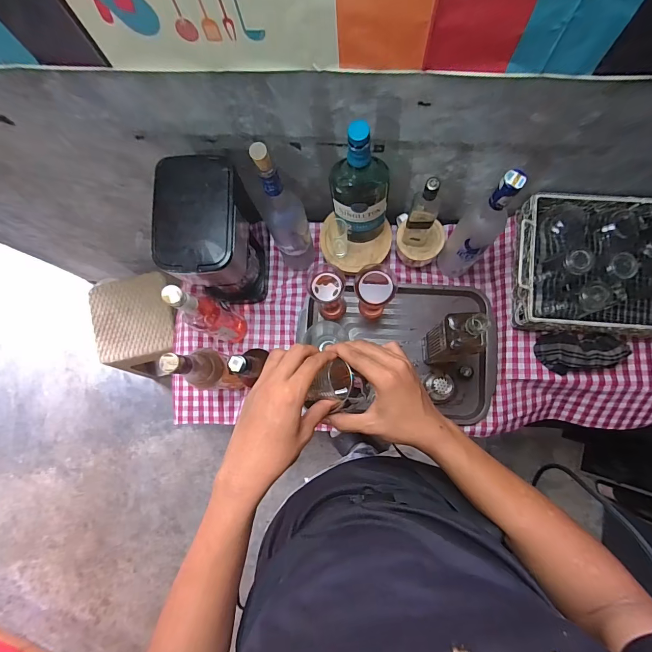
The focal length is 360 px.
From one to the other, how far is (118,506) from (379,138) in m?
1.700

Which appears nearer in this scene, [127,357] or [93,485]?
[127,357]

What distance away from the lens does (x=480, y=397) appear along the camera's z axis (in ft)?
2.486

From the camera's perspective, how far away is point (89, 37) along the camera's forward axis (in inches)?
20.13

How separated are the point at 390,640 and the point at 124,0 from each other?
2.249 feet

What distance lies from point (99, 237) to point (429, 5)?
110.9cm

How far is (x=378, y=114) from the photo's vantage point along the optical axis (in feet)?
1.893

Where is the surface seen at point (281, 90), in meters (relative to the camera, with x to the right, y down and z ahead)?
(-0.062, -0.336, 0.555)

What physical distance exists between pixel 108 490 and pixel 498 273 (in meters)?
1.723

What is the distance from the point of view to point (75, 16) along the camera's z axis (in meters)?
0.484

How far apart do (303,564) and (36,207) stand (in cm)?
119.7

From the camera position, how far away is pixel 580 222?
2.313 feet

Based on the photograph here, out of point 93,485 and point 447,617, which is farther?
point 93,485

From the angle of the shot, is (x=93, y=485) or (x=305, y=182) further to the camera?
(x=93, y=485)

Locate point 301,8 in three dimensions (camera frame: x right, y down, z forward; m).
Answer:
(-0.025, -0.353, 0.441)

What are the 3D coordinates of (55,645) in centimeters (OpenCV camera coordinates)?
(-110.1, 130.8, 136.7)

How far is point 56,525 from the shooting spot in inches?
59.25

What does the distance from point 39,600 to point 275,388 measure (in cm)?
191.7

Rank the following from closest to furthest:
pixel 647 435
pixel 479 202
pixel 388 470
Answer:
pixel 388 470 < pixel 479 202 < pixel 647 435

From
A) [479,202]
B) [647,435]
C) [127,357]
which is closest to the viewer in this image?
[479,202]

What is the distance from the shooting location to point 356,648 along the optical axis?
21.5cm

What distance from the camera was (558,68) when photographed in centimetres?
47.1

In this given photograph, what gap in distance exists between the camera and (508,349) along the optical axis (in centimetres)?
74.6
